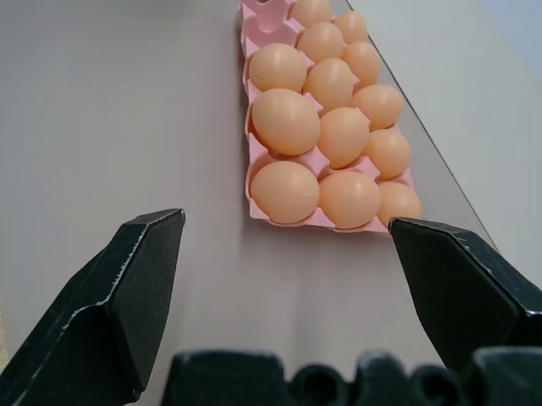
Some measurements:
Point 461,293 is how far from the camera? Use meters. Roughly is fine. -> 0.07 meters or so.
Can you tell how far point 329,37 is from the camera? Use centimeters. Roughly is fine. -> The camera is 28 centimeters from point 329,37.
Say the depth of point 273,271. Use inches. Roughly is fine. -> Looks like 8 inches.
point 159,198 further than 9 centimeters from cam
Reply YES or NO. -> YES
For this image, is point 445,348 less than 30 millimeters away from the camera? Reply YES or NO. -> NO
